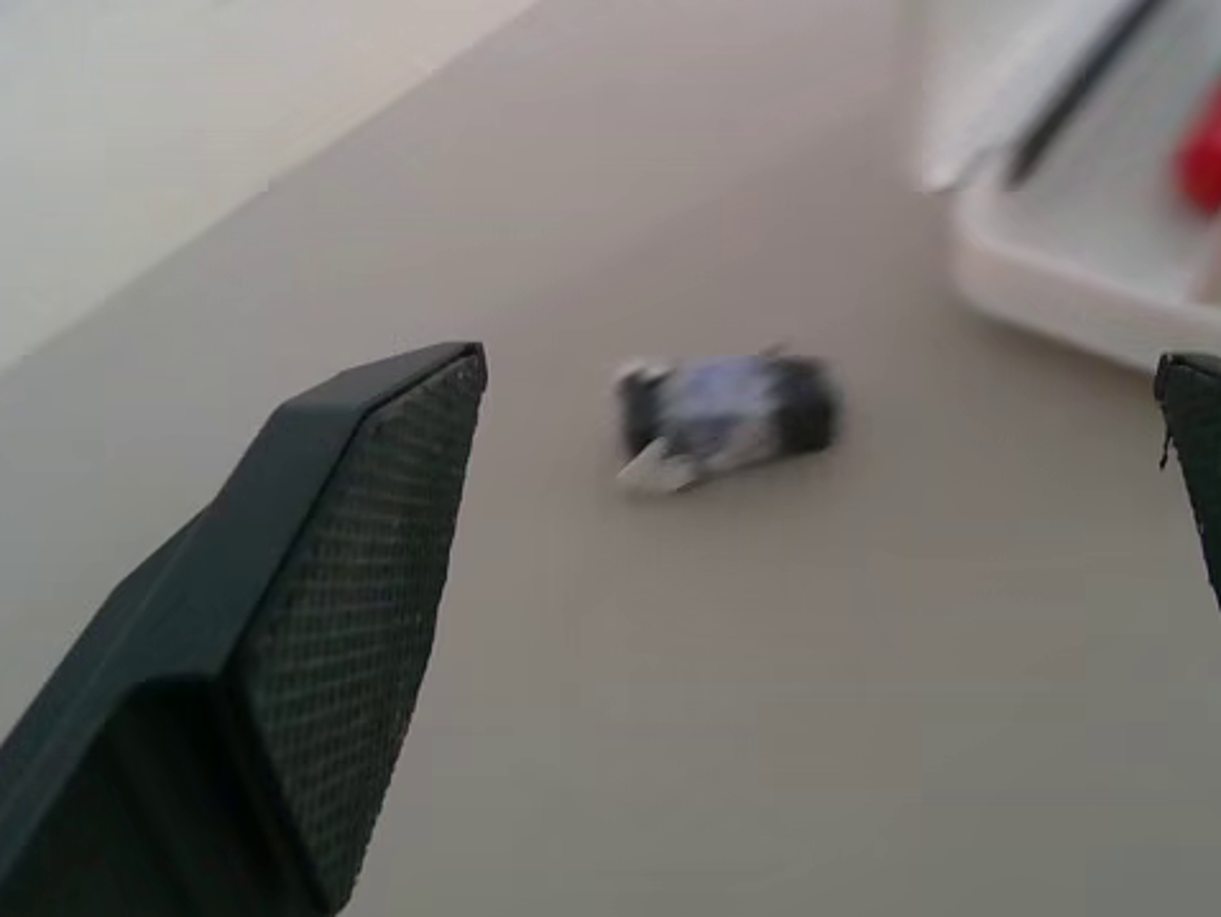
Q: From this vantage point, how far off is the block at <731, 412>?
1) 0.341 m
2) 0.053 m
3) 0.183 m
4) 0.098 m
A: 3)
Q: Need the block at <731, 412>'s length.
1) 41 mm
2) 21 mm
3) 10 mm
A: 1)
